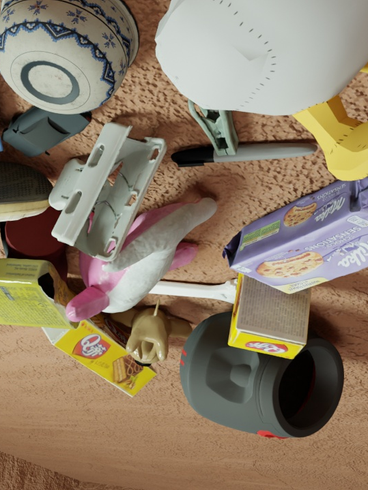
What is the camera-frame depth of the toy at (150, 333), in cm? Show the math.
Opposite edges: (126, 351), (188, 321)
Physical size across the line of sight ≈ 10.4 cm
Size in pixels = √((188 - 126)² + (351 - 321)²) = 69 px
Focal length ≈ 630 px
Distance = focal length × physical size / size in pixels = 630 × 10.4 / 69 = 95.0 cm
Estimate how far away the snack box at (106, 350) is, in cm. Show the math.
Opposite edges: (41, 328), (137, 392)
Physical size across the line of sight ≈ 18.6 cm
Size in pixels = √((137 - 41)² + (392 - 328)²) = 115 px
Distance = focal length × physical size / size in pixels = 630 × 18.6 / 115 = 101.9 cm
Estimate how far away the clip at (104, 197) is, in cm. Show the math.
Opposite edges: (129, 126), (74, 246)
Physical size across the line of sight ≈ 13.0 cm
Size in pixels = √((129 - 74)² + (246 - 126)²) = 132 px
Distance = focal length × physical size / size in pixels = 630 × 13.0 / 132 = 62.0 cm
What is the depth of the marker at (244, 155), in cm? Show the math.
Opposite edges: (171, 158), (317, 146)
Physical size across the line of sight ≈ 13.6 cm
Size in pixels = √((317 - 171)² + (158 - 146)²) = 146 px
Distance = focal length × physical size / size in pixels = 630 × 13.6 / 146 = 58.7 cm
